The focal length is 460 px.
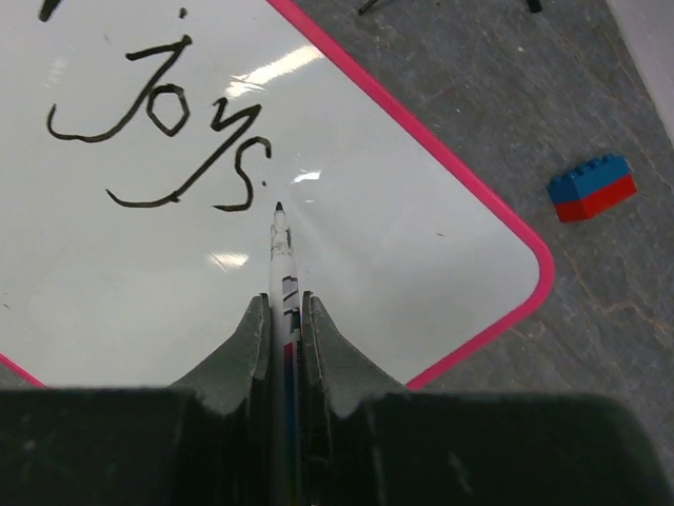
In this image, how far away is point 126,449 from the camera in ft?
0.099

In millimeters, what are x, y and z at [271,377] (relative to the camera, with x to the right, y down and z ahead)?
(-13, 24, 88)

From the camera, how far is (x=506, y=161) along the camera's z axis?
443 millimetres

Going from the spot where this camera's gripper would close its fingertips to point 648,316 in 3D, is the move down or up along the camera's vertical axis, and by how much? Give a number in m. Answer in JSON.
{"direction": "down", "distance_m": 0.048}

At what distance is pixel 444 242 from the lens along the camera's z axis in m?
0.203

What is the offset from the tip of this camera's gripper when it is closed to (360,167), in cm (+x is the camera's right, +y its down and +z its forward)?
(2.5, -5.3, 4.4)

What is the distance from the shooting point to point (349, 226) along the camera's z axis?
8.08 inches

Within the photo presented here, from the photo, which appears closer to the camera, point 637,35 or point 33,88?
point 33,88

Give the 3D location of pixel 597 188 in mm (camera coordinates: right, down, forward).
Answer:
(236, -59, 436)

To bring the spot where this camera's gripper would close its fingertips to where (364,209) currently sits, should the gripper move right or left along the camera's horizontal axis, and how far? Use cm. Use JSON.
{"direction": "right", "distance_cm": 2.7}

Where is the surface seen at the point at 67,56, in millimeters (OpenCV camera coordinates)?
(-116, -85, 185)

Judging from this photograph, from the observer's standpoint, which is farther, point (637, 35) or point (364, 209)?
point (637, 35)

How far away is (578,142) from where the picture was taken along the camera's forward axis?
1.549 feet

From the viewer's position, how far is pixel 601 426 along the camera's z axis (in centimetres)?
3.5

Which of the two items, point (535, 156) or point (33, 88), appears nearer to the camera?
point (33, 88)

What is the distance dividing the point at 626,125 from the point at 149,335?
1.646ft

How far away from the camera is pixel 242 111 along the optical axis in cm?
18.8

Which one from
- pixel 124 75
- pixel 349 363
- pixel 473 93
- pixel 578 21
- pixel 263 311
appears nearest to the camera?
pixel 349 363

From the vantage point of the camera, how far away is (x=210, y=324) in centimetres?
23.8

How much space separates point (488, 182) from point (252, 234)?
0.292 m

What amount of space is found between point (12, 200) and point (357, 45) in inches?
11.81

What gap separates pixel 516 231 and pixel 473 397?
0.178m

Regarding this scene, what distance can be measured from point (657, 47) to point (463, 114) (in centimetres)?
24.4

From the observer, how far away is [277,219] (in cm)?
19.1

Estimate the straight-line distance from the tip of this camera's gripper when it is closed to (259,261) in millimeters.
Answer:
74

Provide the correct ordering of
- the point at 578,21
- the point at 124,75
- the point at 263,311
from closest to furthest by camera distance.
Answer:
1. the point at 263,311
2. the point at 124,75
3. the point at 578,21
